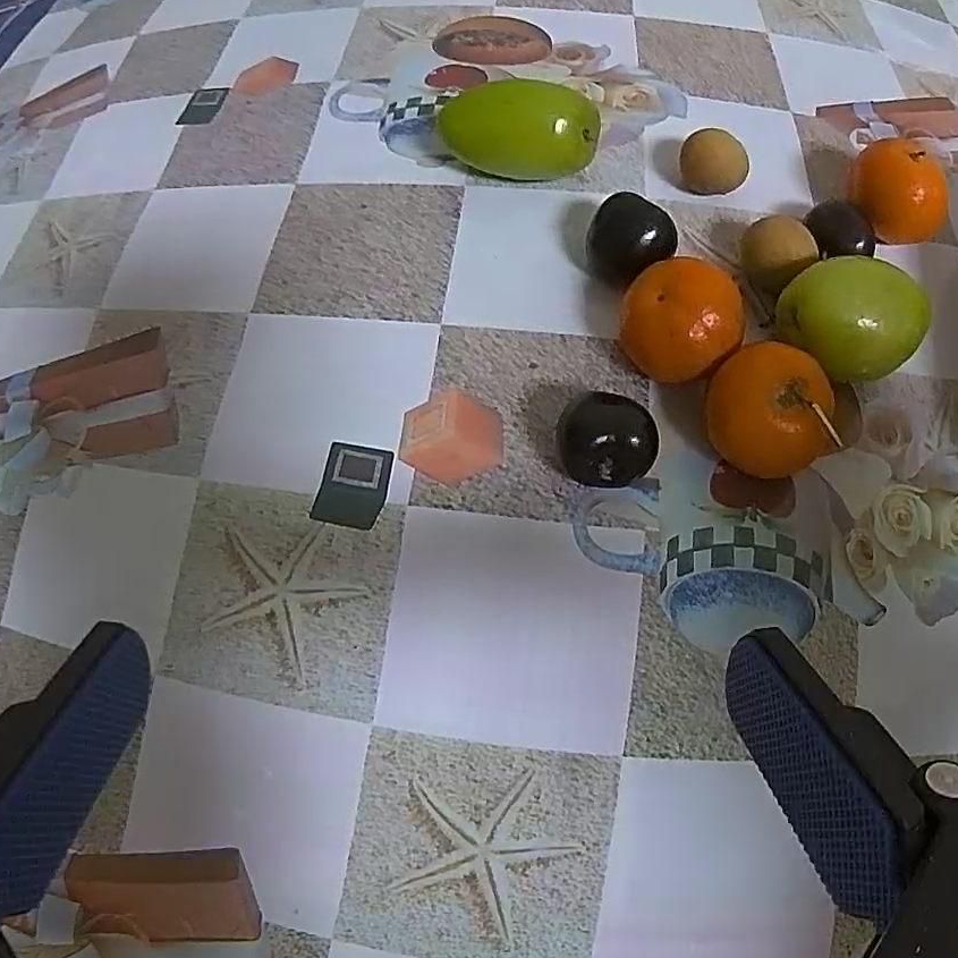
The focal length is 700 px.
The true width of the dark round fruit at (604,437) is 28 mm.
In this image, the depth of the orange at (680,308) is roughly 182 mm.
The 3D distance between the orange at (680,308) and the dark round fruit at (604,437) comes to 43 mm.
